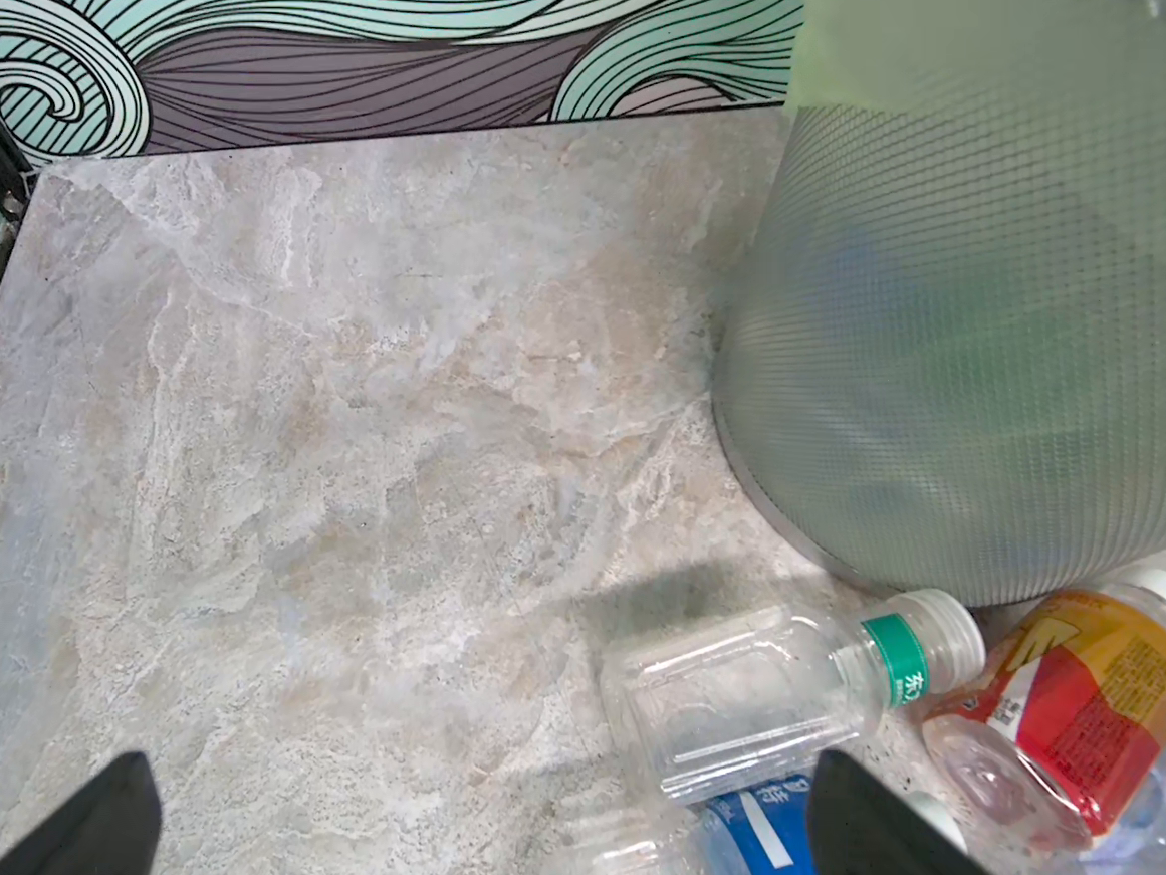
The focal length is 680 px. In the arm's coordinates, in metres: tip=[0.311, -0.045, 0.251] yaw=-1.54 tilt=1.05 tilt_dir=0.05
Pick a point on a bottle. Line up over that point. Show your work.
Bottle: pixel (861, 667)
Spot straight below the gripper: (498, 830)
Offset right in the image ~ 0.154 m
Offset up in the image ~ 0.053 m
Image right, in the arm's axes = (cos(yaw), sin(yaw)) = (cos(-1.54), sin(-1.54)) = (0.031, -1.000)
Image up, in the arm's axes = (-sin(yaw), cos(yaw)) = (1.000, 0.031)
Move = offset right * image right + offset up * image up = 0.154 * (0.031, -1.000) + 0.053 * (1.000, 0.031) = (0.058, -0.152) m
Target = tip + move = (0.311, -0.045) + (0.058, -0.152) = (0.369, -0.197) m
Length of the move = sqrt(0.058**2 + (-0.152)**2) = 0.163 m
Lined up already (within 0.02 m)? 0.163 >= 0.02, so no
